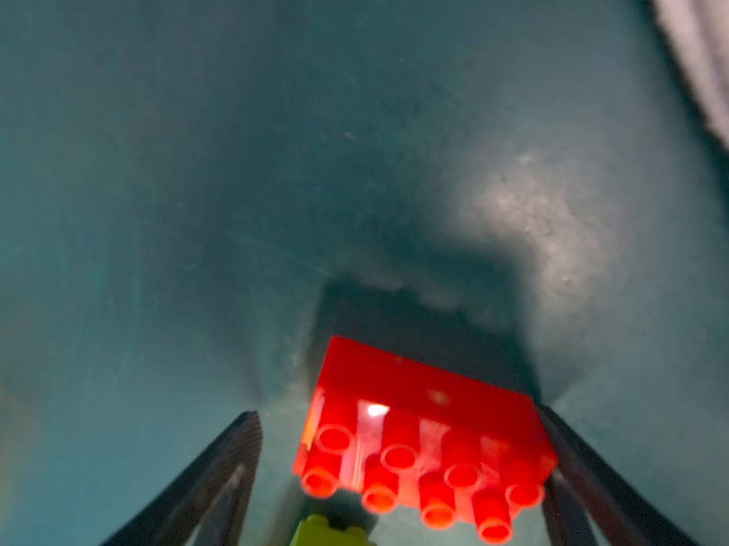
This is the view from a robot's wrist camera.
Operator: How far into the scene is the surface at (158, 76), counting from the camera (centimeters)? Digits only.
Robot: 6.8
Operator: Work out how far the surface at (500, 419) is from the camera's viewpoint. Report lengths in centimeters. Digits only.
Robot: 8.2
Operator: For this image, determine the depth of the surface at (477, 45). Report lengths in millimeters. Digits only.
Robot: 58
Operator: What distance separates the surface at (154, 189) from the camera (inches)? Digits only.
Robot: 3.1
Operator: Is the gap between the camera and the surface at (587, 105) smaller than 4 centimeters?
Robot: no
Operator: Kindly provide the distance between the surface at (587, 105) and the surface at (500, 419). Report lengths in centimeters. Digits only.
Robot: 7.4
